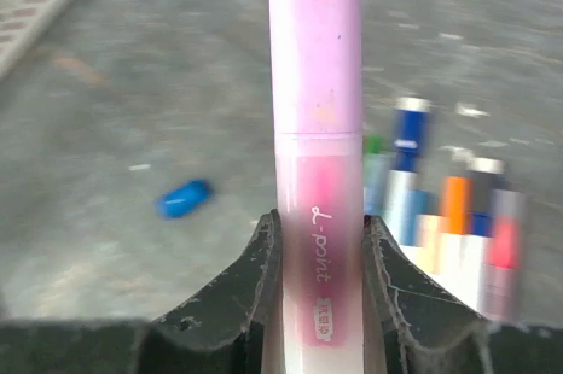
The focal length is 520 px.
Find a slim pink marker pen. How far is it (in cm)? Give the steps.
Pixel: (312, 1)
Opposite edges: (278, 190), (362, 188)
Size in the image = √((362 − 278)² + (190 − 188)²) = 84 px
True size ≈ 2.1 cm
Depth = focal length × true size ÷ size in the image = 520 × 2.1 ÷ 84 = 13.0 cm
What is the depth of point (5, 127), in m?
0.42
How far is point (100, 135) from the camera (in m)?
0.39
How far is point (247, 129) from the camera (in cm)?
33.9
